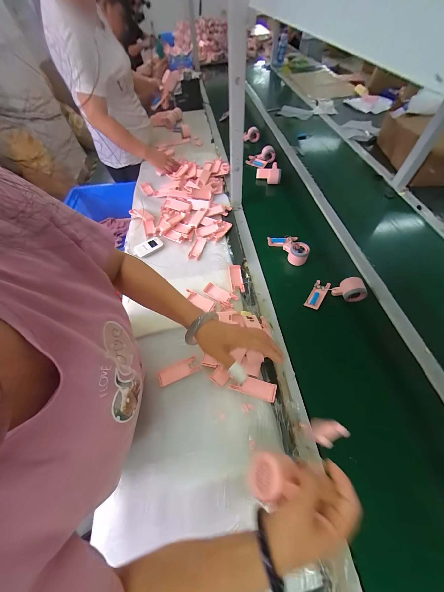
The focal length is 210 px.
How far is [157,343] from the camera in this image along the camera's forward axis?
0.55m

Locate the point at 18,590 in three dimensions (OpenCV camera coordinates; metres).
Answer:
(-0.137, 0.198, 0.142)

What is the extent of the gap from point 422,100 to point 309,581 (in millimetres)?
1530

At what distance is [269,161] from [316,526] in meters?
1.18

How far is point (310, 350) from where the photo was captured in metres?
0.73

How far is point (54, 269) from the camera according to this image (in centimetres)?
21.7

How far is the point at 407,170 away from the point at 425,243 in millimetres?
313

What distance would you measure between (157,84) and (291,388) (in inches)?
51.95

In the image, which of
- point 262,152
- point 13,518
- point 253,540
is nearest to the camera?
point 13,518

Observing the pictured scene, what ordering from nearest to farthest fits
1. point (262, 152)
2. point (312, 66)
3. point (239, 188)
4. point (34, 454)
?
point (34, 454) → point (239, 188) → point (262, 152) → point (312, 66)

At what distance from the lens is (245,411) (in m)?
0.47

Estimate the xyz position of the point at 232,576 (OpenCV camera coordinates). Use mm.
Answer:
(11, 303, 228)

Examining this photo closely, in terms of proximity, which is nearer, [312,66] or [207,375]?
[207,375]

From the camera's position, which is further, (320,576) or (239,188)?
(239,188)

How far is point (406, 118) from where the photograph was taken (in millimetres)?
903

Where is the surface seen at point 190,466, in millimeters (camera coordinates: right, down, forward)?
(-65, 346, 429)

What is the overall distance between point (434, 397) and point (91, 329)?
0.81m

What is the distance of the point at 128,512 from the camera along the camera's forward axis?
1.269 feet

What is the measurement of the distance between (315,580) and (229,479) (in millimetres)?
179

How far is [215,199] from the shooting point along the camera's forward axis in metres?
0.86

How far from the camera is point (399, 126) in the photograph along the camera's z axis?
0.94 meters

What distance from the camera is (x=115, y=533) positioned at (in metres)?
0.37

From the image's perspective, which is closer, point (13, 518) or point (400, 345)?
point (13, 518)
